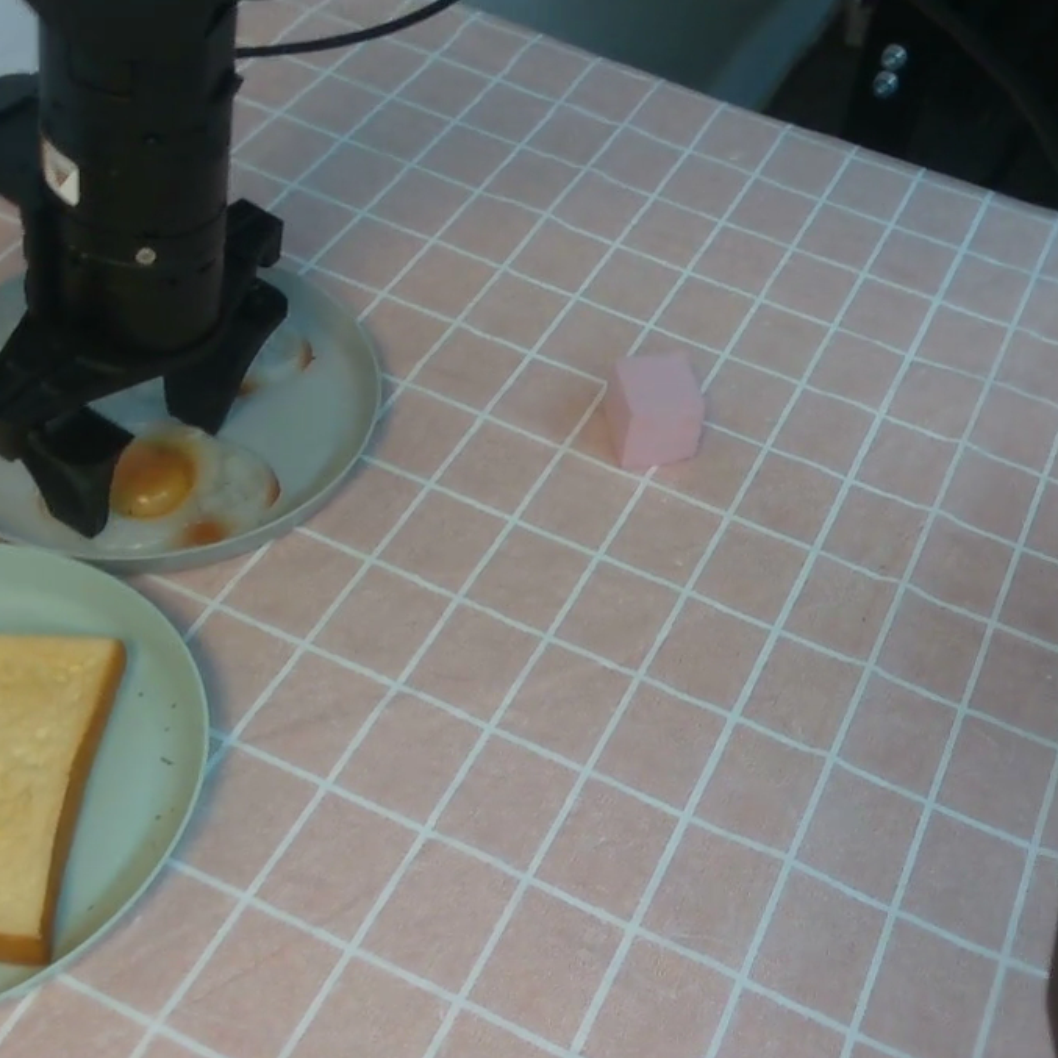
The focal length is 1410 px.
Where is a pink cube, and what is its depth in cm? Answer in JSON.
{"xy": [649, 383], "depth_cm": 63.3}
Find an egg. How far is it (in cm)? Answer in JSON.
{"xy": [191, 482], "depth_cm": 59.4}
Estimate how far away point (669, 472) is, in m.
0.652
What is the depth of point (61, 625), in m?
0.540
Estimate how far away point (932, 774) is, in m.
0.558
